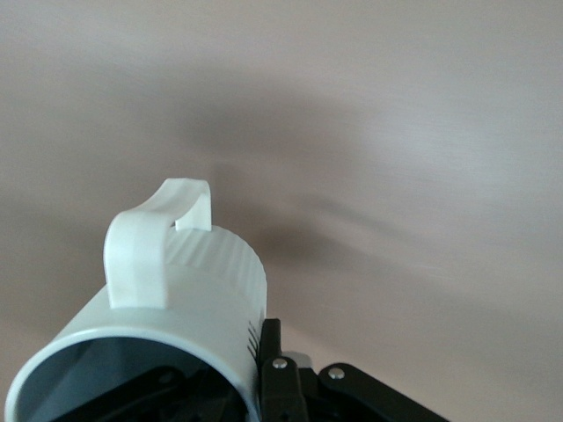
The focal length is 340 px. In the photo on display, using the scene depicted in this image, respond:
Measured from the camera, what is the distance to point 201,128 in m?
0.248

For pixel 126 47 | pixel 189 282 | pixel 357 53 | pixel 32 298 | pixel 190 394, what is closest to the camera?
pixel 190 394

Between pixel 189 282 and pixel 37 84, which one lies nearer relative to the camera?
pixel 189 282

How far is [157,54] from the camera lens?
23.9 cm

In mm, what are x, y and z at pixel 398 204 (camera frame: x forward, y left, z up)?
(238, -81, 6)

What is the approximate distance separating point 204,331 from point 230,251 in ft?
0.178

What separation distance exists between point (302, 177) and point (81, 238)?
197 mm

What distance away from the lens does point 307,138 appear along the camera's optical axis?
0.776ft

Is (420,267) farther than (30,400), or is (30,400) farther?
(420,267)

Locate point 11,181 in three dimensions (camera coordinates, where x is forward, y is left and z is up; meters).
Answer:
(0.286, 0.230, 0.026)

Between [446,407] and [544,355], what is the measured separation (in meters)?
0.083

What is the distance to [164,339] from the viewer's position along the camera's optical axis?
0.101m

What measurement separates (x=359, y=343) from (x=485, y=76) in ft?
0.683

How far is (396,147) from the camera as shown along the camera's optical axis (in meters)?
0.228

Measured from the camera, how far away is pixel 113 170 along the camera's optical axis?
26.7 centimetres

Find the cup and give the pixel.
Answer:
(180, 291)

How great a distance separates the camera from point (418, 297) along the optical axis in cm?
25.2

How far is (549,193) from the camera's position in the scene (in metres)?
0.220
